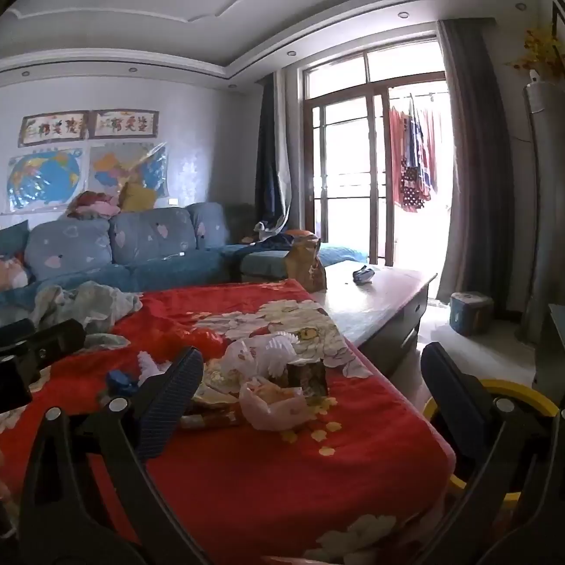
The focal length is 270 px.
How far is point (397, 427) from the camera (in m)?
0.25
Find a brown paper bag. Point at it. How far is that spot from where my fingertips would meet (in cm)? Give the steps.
Where the fingertips would meet: at (310, 350), depth ≈ 12.9 cm
Brown paper bag: at (302, 264), depth ≈ 122.2 cm
Forward = object depth − fingertip depth = 122.2 − 12.9 = 109.3 cm
Right of the fingertips ≈ -2.8 cm
Down from the fingertips ≈ -9.2 cm
Distance = √(forward² + right² + down²) = √(109.3² + (-2.8)² + (-9.2)²) = 109.7 cm
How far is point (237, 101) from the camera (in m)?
3.18
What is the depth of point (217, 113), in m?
3.02
